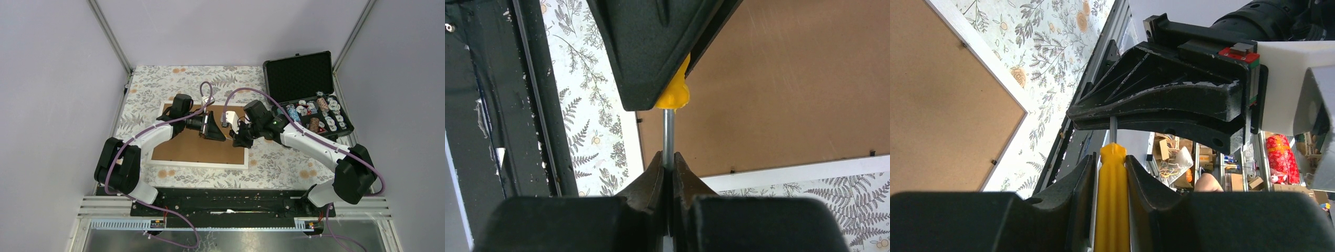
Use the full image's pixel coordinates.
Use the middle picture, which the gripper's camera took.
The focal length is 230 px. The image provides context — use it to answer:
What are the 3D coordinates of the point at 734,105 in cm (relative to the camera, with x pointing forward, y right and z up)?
(24.7, 7.2, 2.2)

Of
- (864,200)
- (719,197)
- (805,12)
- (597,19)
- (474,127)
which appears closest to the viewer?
(719,197)

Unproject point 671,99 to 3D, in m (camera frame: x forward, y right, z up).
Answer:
(0.092, 0.002, 0.011)

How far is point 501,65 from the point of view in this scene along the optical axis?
0.287m

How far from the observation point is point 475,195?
0.298 m

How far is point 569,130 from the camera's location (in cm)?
28.6

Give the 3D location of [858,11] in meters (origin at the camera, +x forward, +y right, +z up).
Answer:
(0.233, 0.198, 0.118)

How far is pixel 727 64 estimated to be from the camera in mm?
246

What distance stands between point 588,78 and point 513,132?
0.121m

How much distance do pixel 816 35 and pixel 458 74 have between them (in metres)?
0.426

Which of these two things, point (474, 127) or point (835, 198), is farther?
point (474, 127)

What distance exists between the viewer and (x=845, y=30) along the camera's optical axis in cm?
23.5

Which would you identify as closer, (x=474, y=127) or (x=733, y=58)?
(x=733, y=58)

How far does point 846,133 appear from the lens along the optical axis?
241 mm

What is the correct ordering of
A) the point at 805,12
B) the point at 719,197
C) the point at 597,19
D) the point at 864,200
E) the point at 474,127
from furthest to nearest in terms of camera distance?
the point at 474,127 > the point at 864,200 > the point at 805,12 > the point at 597,19 > the point at 719,197

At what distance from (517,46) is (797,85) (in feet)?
1.098

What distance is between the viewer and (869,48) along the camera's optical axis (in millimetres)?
234

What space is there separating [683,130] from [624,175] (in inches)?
3.77

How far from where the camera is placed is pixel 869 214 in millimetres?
264

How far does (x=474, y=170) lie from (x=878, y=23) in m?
0.501

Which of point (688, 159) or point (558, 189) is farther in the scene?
point (558, 189)

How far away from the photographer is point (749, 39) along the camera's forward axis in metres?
0.242

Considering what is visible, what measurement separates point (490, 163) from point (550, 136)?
0.282 ft
